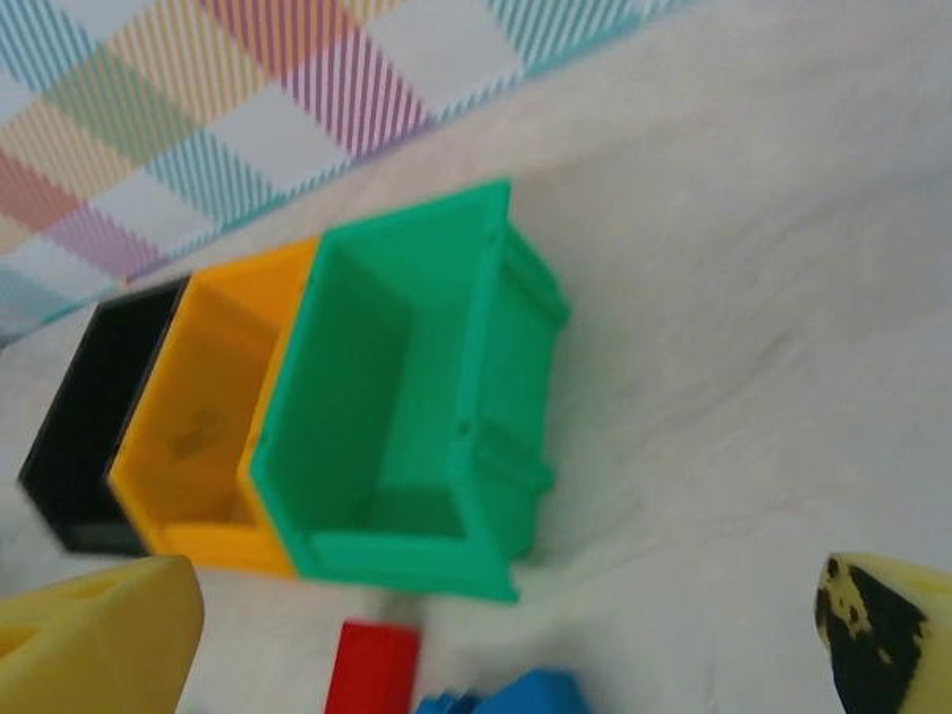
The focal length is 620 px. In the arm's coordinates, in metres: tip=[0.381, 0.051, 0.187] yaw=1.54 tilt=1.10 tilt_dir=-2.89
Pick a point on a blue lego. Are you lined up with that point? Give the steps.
Blue lego: at (545, 698)
Going straight down, the gripper lands at: (740, 675)
Offset right in the image ≈ -0.064 m
Offset up in the image ≈ -0.006 m
Image right, in the arm's axes = (cos(yaw), sin(yaw)) = (cos(1.54), sin(1.54)) = (0.031, 1.000)
Image up, in the arm's axes = (-sin(yaw), cos(yaw)) = (-1.000, 0.031)
Move = offset right × image right + offset up × image up = -0.064 × (0.031, 1.000) + (-0.006) × (-1.000, 0.031) = (0.004, -0.064) m
Goal = tip + move = (0.381, 0.051) + (0.004, -0.064) = (0.385, -0.013) m
Length of the move = √(0.004² + (-0.064)²) = 0.064 m
Lined up (within 0.02 m)? 0.064 ≥ 0.02, so no
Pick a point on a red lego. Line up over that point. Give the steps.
Red lego: at (376, 654)
Going straight down, the gripper lands at: (740, 675)
Offset right in the image ≈ -0.152 m
Offset up in the image ≈ 0.014 m
Image right, in the arm's axes = (cos(yaw), sin(yaw)) = (cos(1.54), sin(1.54)) = (0.031, 1.000)
Image up, in the arm's axes = (-sin(yaw), cos(yaw)) = (-1.000, 0.031)
Move = offset right × image right + offset up × image up = -0.152 × (0.031, 1.000) + 0.014 × (-1.000, 0.031) = (-0.019, -0.152) m
Goal = tip + move = (0.381, 0.051) + (-0.019, -0.152) = (0.362, -0.101) m
Length of the move = √((-0.019)² + (-0.152)²) = 0.153 m
Lined up to begin with (within 0.02 m)? 0.153 ≥ 0.02, so no
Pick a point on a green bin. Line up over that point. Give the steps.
Green bin: at (401, 476)
Going straight down, the gripper lands at: (740, 675)
Offset right in the image ≈ -0.157 m
Offset up in the image ≈ 0.105 m
Image right, in the arm's axes = (cos(yaw), sin(yaw)) = (cos(1.54), sin(1.54)) = (0.031, 1.000)
Image up, in the arm's axes = (-sin(yaw), cos(yaw)) = (-1.000, 0.031)
Move = offset right × image right + offset up × image up = -0.157 × (0.031, 1.000) + 0.105 × (-1.000, 0.031) = (-0.110, -0.154) m
Goal = tip + move = (0.381, 0.051) + (-0.110, -0.154) = (0.271, -0.103) m
Length of the move = √((-0.110)² + (-0.154)²) = 0.189 m
Lined up to begin with (within 0.02 m)? 0.189 ≥ 0.02, so no
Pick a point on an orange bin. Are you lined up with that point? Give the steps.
Orange bin: at (183, 488)
Going straight down, the gripper lands at: (740, 675)
Offset right in the image ≈ -0.296 m
Offset up in the image ≈ 0.112 m
Image right, in the arm's axes = (cos(yaw), sin(yaw)) = (cos(1.54), sin(1.54)) = (0.031, 1.000)
Image up, in the arm's axes = (-sin(yaw), cos(yaw)) = (-1.000, 0.031)
Move = offset right × image right + offset up × image up = -0.296 × (0.031, 1.000) + 0.112 × (-1.000, 0.031) = (-0.121, -0.293) m
Goal = tip + move = (0.381, 0.051) + (-0.121, -0.293) = (0.260, -0.242) m
Length of the move = √((-0.121)² + (-0.293)²) = 0.317 m
Lined up (within 0.02 m)? 0.317 ≥ 0.02, so no
